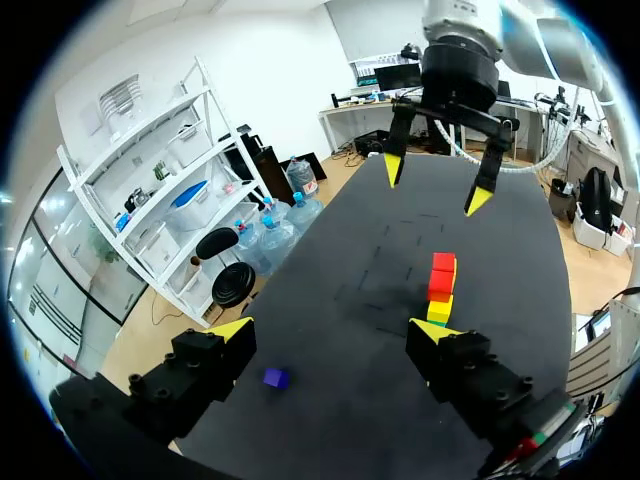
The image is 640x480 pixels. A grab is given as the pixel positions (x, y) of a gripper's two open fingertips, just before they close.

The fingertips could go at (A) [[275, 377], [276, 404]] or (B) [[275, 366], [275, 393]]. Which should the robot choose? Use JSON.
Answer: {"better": "B", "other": "finger_hits_object"}

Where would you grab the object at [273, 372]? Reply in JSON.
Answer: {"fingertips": [[275, 360], [284, 399]]}

